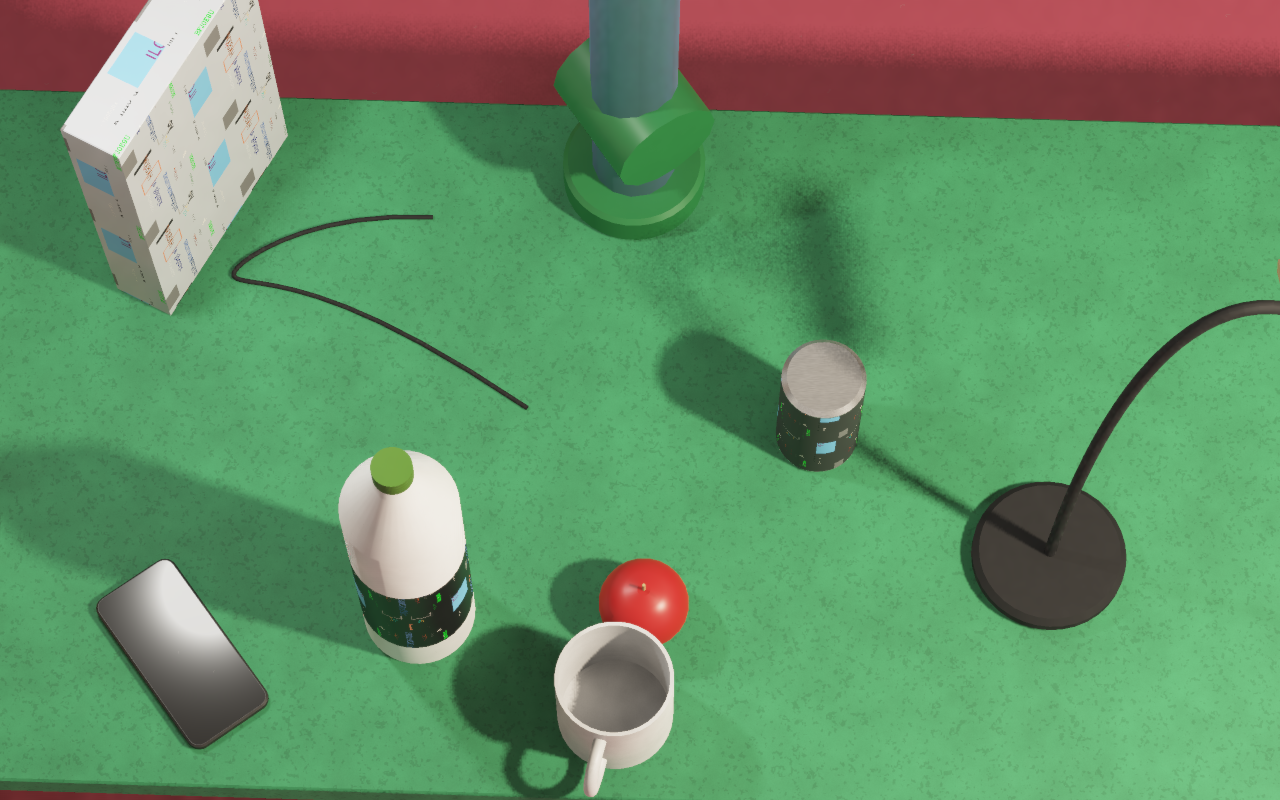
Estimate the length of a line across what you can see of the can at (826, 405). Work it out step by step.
Real size: about 6.4 cm
Endpoints: (779, 400), (861, 410)
Size in pixels = sqrt((861 - 779)^2 + (410 - 400)^2) = 83 px
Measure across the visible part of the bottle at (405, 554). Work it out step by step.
Real size: about 8.6 cm
Endpoints: (350, 564), (466, 545)
Size in pixels = sqrt((466 - 350)^2 + (564 - 545)^2) = 118 px
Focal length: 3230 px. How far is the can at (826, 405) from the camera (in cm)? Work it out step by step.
Depth = focal length * real size / size in pixels = 3230 * 6.4 / 83 = 249.1 cm
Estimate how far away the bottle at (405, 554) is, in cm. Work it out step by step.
Depth = focal length * real size / size in pixels = 3230 * 8.6 / 118 = 235.4 cm
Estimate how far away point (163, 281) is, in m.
2.60
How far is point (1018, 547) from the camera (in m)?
2.55
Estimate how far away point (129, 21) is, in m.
3.54
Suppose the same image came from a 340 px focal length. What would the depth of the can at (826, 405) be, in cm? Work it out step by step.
Depth = focal length * real size / size in pixels = 340 * 6.4 / 83 = 26.2 cm
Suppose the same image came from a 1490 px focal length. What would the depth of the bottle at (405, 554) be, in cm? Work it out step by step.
Depth = focal length * real size / size in pixels = 1490 * 8.6 / 118 = 108.6 cm
